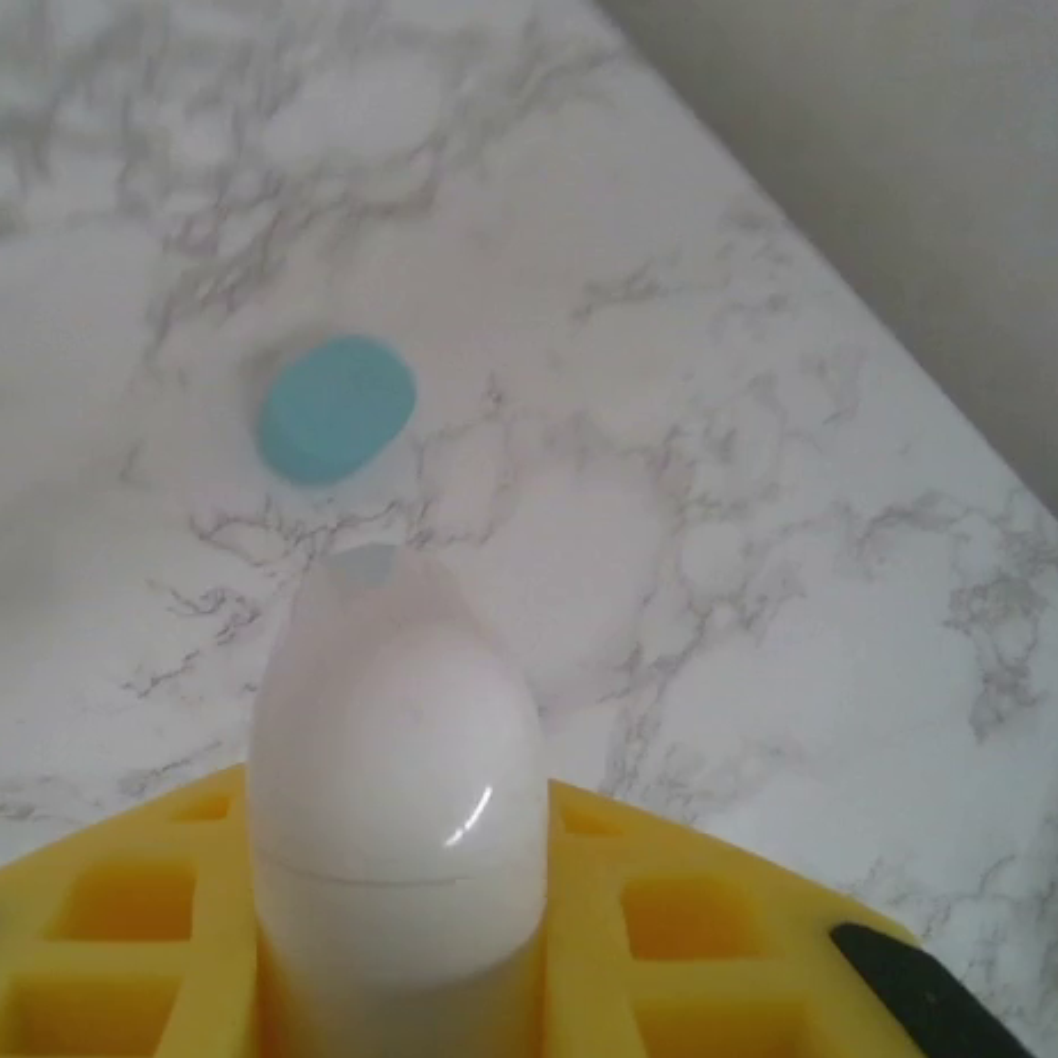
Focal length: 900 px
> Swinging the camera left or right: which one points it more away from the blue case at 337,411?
Right.
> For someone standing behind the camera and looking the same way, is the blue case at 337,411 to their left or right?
Left.
